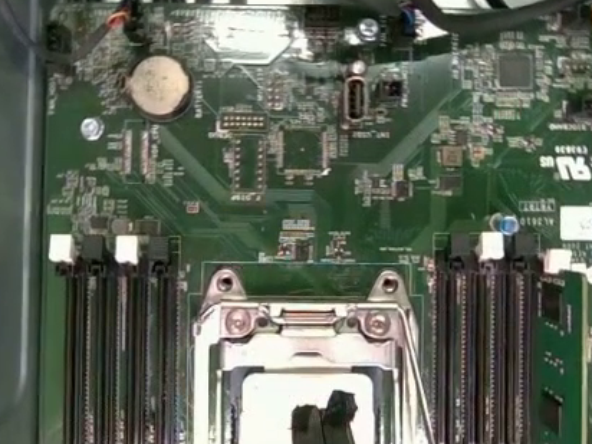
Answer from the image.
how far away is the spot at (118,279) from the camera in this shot 19.1 cm
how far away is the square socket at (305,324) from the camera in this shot 19.3 cm
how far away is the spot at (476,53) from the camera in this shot 19.9 cm
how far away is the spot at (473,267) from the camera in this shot 19.2 cm
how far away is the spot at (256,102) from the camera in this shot 19.6 cm
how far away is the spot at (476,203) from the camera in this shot 19.9 cm
